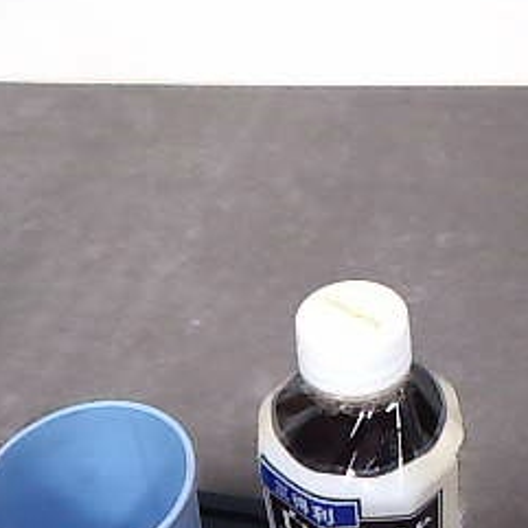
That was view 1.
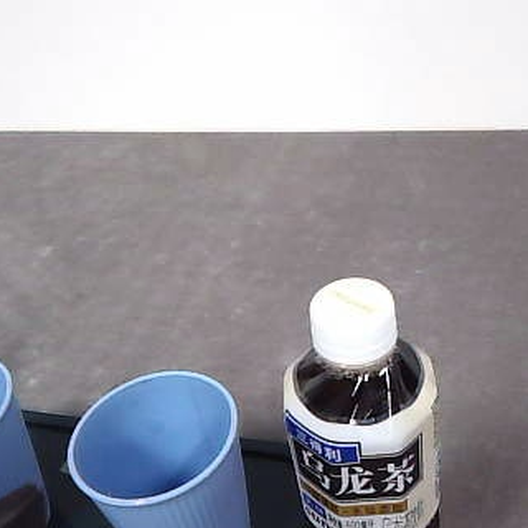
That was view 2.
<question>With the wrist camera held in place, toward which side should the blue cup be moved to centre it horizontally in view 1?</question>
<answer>right</answer>
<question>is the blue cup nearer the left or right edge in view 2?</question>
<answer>left</answer>
